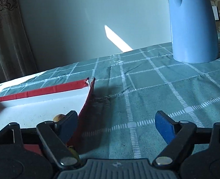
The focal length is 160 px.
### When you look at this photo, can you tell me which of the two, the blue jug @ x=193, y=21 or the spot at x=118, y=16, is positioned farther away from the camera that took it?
the spot at x=118, y=16

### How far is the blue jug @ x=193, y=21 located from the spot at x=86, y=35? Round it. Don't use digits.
ninety-three centimetres

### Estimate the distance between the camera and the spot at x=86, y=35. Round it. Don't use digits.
one hundred fifteen centimetres

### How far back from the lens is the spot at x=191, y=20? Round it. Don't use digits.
thirty-five centimetres

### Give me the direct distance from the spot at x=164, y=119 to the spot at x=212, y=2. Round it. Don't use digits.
one hundred centimetres

